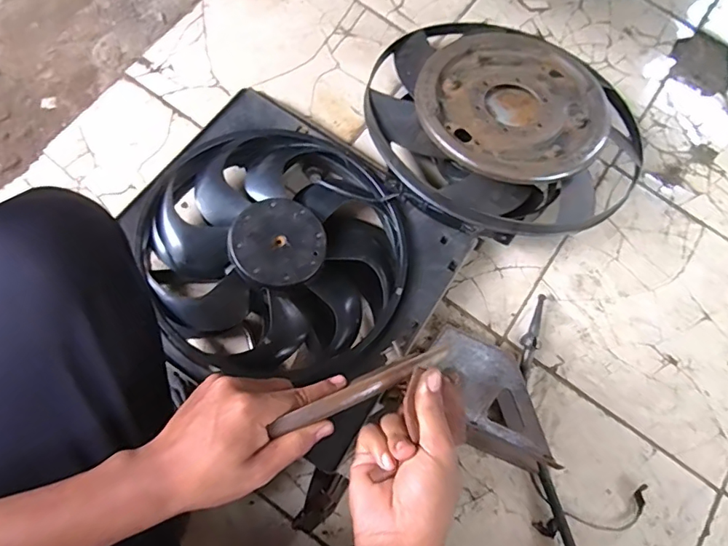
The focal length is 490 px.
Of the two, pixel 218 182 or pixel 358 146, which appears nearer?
pixel 218 182

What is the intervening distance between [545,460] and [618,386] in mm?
210

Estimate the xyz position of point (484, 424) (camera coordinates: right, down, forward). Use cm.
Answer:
(16.7, 21.1, 68.4)

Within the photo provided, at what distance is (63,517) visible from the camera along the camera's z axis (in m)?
0.320

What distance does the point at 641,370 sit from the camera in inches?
31.12

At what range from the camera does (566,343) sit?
79.5cm

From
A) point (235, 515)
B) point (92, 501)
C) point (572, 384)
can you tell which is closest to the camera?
point (92, 501)

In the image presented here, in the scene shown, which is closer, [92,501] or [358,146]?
[92,501]

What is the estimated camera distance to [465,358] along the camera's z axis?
2.340 ft

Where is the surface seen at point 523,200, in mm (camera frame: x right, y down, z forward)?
(237, -108, 735)

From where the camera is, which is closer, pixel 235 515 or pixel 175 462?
pixel 175 462

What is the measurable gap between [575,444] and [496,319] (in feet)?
0.722

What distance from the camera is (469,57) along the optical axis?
0.791 metres

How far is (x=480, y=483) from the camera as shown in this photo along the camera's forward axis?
732mm

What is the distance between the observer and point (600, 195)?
88.3 centimetres

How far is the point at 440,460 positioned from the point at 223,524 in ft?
1.510

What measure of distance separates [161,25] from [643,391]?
3.370 feet

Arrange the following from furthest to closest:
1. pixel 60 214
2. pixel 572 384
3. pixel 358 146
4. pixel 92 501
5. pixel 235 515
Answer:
pixel 358 146, pixel 572 384, pixel 235 515, pixel 60 214, pixel 92 501

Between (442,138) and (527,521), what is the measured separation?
57.6 centimetres

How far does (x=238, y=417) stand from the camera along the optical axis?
35.5 centimetres

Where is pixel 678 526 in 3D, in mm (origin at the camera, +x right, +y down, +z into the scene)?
(465, 376, 729)

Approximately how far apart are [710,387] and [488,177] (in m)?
0.498

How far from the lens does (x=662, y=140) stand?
0.898 metres
